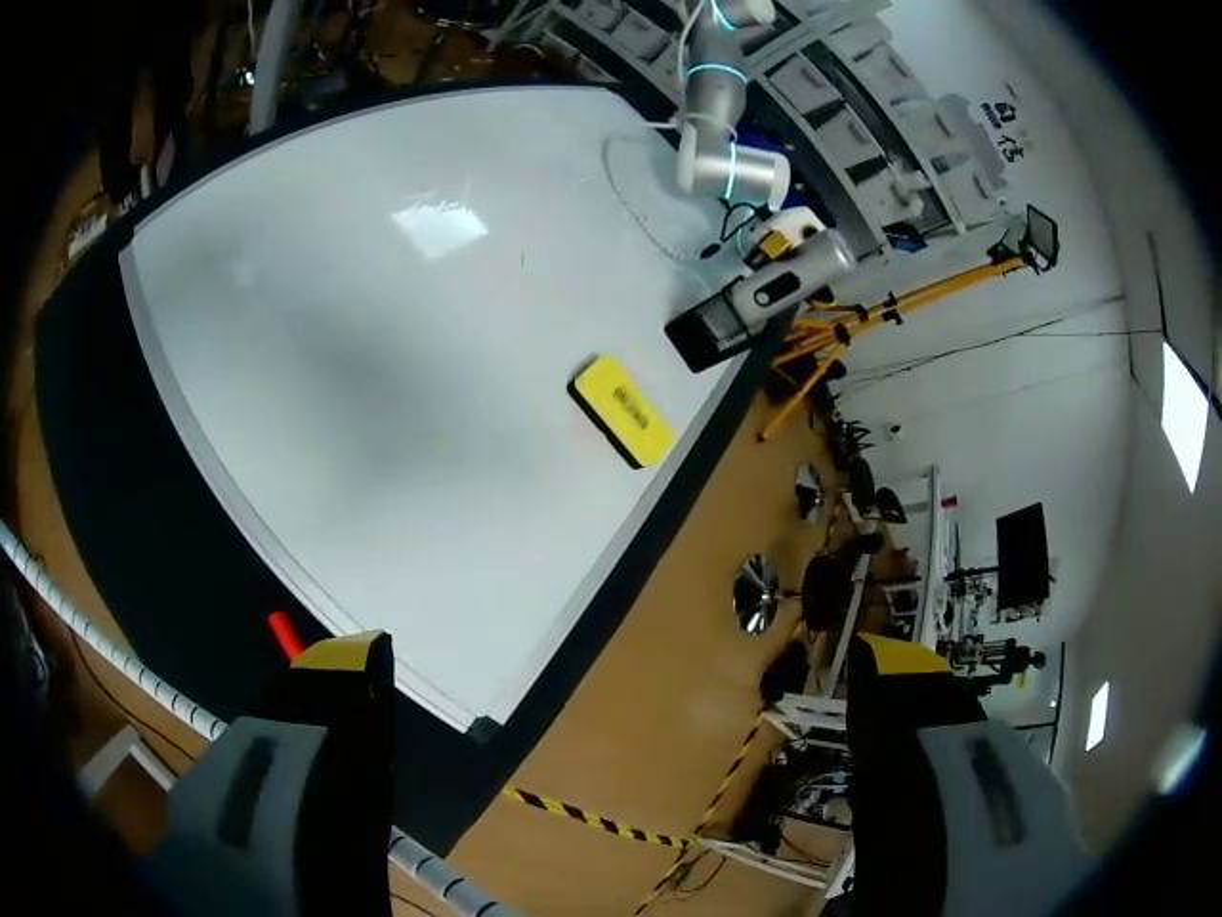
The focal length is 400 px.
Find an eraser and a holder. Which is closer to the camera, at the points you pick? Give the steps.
Eraser: at (625, 407), depth ≈ 37.1 cm
Holder: at (709, 335), depth ≈ 44.6 cm
Depths: 37.1 < 44.6
Closer to the camera: eraser
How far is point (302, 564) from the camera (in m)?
0.203
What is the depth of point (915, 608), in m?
2.801
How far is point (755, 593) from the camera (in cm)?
167.5
